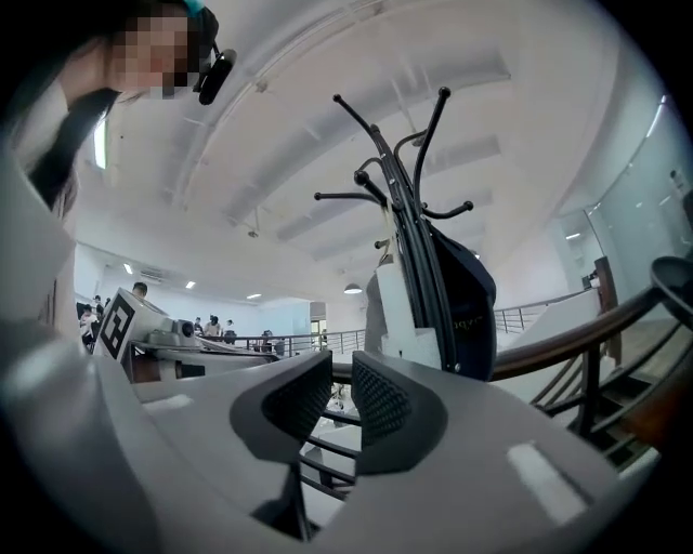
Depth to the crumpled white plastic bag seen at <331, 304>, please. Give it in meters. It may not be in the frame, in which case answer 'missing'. missing
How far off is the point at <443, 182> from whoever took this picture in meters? 2.63
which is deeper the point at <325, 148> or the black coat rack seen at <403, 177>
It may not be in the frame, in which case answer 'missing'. point at <325, 148>
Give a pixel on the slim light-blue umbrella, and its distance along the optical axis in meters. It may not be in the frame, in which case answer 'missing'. missing
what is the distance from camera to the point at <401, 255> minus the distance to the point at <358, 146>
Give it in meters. -1.78
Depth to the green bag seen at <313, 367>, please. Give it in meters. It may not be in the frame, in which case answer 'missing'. missing
